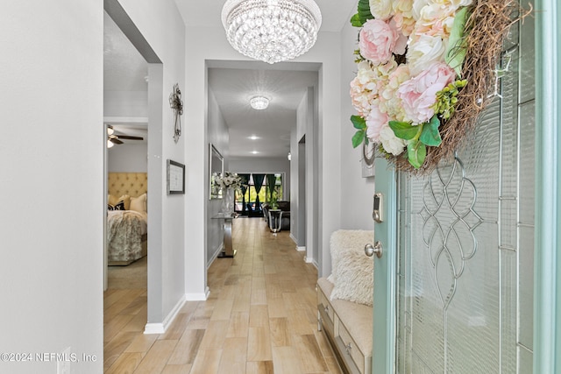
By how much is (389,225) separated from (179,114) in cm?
234

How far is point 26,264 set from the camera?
38.0 inches

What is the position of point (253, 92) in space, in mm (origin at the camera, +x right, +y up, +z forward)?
(-442, 1567, 4863)

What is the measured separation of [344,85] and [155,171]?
2.02m

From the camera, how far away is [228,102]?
17.6 feet

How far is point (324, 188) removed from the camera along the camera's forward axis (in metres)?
3.21

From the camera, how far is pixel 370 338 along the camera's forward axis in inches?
54.2

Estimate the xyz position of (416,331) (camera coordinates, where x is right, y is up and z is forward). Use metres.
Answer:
(0.47, -0.50, 1.01)

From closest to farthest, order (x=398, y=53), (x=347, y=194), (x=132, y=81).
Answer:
1. (x=398, y=53)
2. (x=347, y=194)
3. (x=132, y=81)

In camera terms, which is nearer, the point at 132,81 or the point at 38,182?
the point at 38,182

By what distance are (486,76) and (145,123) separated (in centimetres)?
375

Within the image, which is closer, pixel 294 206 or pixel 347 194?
pixel 347 194

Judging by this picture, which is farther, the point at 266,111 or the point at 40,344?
the point at 266,111

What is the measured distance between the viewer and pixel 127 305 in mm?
2932

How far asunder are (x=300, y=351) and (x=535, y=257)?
1834 mm

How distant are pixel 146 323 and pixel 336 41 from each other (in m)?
3.30

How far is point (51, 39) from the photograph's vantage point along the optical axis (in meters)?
1.09

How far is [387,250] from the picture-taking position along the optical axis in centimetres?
115

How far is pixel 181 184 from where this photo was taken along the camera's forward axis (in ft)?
9.29

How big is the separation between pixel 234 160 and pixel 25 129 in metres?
12.0

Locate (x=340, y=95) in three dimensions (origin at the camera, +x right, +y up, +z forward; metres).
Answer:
(0.65, 1.00, 3.19)

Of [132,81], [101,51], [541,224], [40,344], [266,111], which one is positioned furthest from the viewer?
[266,111]

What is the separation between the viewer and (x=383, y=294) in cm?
118
